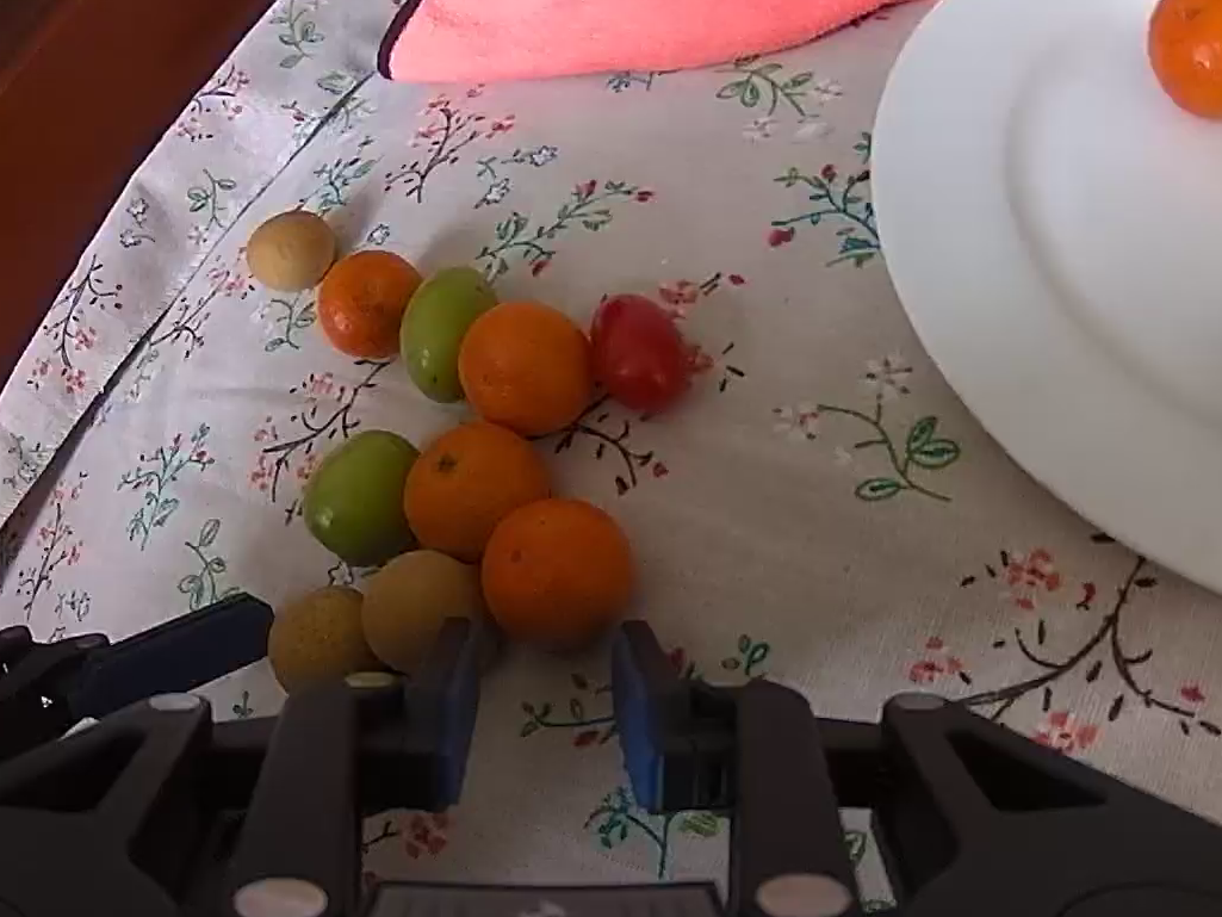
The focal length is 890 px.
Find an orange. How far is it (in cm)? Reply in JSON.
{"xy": [556, 570], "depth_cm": 16.5}
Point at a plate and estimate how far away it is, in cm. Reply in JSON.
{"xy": [1090, 299], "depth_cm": 15.2}
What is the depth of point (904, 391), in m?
0.17
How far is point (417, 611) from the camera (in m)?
0.18
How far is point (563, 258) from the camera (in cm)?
23.8
